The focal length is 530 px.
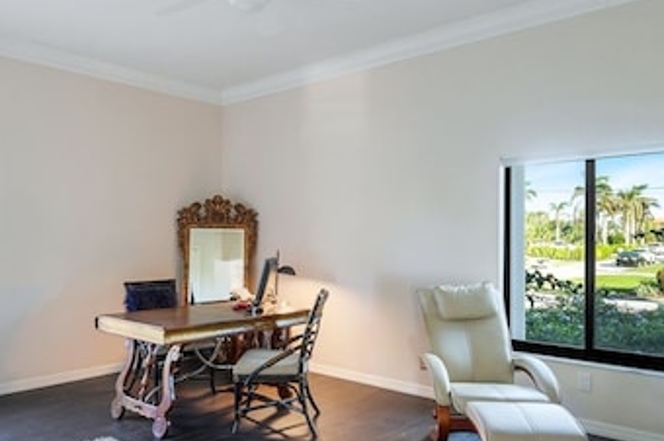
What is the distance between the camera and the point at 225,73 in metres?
5.56

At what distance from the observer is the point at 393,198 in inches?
194

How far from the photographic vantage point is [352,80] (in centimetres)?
525

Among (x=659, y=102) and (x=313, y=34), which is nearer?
(x=659, y=102)

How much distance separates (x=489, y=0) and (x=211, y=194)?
3.49 metres

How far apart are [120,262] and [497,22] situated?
398 centimetres

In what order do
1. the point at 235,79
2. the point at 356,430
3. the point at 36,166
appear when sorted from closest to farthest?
1. the point at 356,430
2. the point at 36,166
3. the point at 235,79

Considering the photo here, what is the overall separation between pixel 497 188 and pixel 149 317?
2866mm

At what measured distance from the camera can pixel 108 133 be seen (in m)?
5.10

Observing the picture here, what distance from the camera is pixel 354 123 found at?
5214mm

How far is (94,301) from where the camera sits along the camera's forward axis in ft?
16.1

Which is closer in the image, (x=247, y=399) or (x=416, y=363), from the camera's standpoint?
(x=247, y=399)

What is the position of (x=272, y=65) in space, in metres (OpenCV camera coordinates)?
(-0.63, -1.54, 5.39)

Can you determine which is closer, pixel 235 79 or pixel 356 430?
pixel 356 430

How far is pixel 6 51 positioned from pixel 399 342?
4276mm

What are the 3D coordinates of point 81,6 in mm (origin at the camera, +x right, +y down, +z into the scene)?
(-1888, -1588, 3852)

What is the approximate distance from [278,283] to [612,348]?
3033mm

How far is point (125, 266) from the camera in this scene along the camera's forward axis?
5196mm

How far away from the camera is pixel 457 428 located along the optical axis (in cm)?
353

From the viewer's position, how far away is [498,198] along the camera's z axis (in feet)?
14.4

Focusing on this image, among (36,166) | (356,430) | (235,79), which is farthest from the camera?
(235,79)

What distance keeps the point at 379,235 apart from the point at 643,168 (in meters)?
2.02

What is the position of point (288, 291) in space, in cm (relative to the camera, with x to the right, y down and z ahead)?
(-50, 78, 562)
